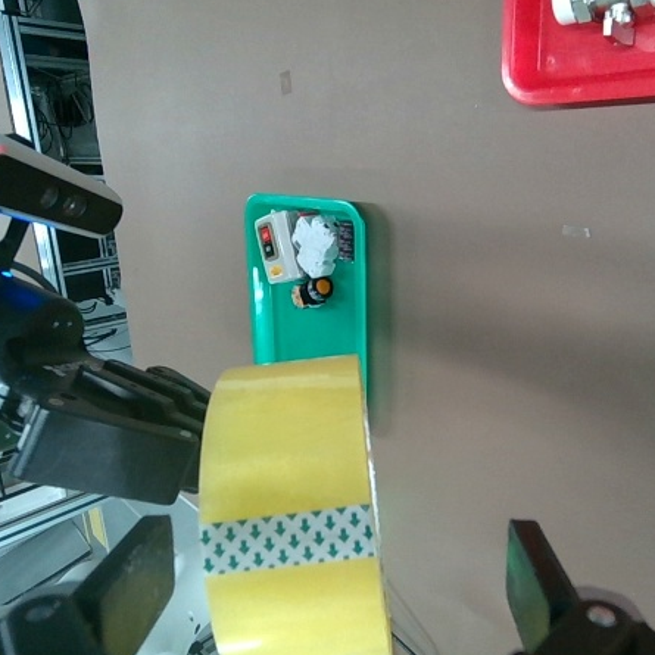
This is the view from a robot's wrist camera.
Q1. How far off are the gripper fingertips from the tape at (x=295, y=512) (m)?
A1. About 0.016 metres from the tape at (x=295, y=512).

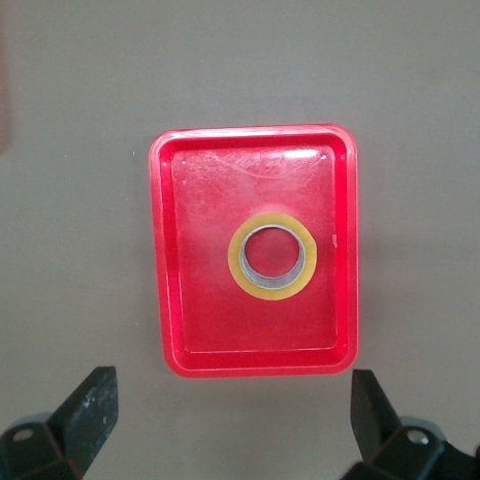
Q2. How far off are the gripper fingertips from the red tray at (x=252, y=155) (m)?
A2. About 0.407 metres from the red tray at (x=252, y=155).

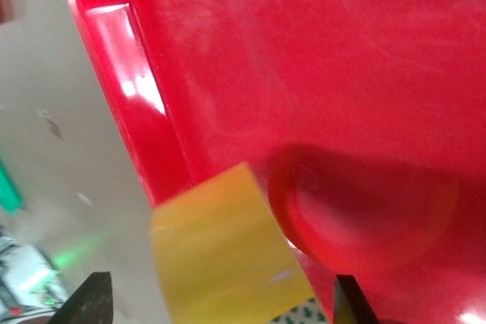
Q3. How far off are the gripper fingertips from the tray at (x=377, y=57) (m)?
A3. About 0.113 metres from the tray at (x=377, y=57).

